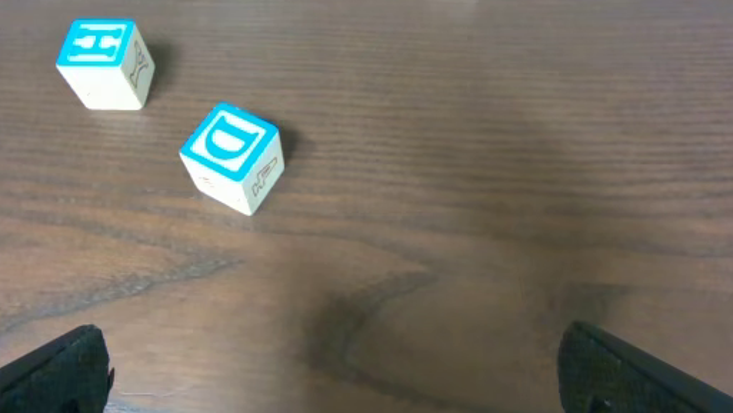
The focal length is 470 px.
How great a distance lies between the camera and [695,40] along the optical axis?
253 millimetres

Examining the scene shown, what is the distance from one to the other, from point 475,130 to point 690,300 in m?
0.108

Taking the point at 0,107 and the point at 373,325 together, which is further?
the point at 0,107

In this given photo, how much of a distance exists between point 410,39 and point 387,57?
1.8 centimetres

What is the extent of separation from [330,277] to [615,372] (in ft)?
0.389

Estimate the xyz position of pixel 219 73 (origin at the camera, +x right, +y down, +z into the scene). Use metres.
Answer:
(-0.075, -0.068, 0.228)

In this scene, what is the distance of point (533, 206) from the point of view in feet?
0.672

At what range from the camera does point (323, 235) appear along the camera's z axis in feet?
0.634

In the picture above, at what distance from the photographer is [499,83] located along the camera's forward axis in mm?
234

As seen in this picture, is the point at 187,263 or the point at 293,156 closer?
the point at 187,263

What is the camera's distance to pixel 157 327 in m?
0.173

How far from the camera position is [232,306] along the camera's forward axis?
0.584ft

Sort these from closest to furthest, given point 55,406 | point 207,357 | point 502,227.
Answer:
point 55,406 → point 207,357 → point 502,227

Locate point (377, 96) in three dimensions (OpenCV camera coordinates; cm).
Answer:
(0.5, -5.4, 22.7)

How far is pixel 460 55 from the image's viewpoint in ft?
0.792

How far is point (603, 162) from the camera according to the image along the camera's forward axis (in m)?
0.217

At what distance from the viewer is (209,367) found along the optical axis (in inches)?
6.60

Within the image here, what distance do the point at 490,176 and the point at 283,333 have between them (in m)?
0.111

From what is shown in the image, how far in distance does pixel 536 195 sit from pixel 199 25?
193mm

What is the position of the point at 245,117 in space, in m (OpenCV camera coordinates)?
(-0.049, -0.035, 0.181)

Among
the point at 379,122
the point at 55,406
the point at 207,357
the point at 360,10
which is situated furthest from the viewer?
the point at 360,10

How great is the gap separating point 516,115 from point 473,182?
0.044 metres

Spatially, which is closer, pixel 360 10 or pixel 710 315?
pixel 710 315
